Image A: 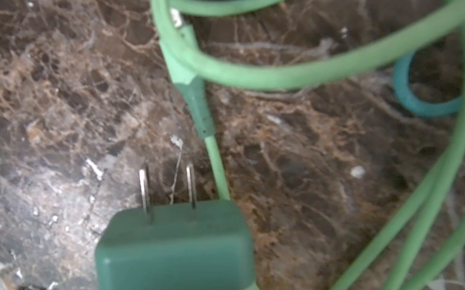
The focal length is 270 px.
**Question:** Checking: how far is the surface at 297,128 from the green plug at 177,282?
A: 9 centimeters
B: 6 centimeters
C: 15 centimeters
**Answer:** B: 6 centimeters

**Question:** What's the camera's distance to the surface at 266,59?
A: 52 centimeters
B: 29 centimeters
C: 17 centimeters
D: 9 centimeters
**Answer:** D: 9 centimeters

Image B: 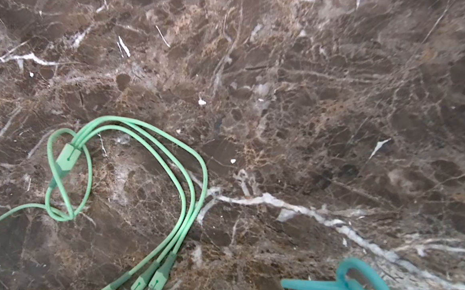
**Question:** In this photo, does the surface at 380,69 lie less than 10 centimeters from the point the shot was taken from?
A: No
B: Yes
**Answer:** A: No

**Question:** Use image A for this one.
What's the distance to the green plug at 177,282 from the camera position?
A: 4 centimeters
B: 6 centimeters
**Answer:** B: 6 centimeters

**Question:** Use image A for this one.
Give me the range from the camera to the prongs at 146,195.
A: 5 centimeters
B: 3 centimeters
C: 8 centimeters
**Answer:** C: 8 centimeters

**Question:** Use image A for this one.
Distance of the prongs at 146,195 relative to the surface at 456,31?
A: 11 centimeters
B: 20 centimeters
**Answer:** A: 11 centimeters

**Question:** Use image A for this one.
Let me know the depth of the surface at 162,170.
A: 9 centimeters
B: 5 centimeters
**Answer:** A: 9 centimeters

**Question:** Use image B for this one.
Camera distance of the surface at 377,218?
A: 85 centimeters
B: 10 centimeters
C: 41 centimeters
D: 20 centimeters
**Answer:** D: 20 centimeters

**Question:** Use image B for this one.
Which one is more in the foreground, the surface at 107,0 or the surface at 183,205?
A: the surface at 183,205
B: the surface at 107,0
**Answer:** A: the surface at 183,205

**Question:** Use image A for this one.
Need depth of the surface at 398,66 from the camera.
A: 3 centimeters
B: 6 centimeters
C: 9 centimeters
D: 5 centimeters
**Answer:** C: 9 centimeters

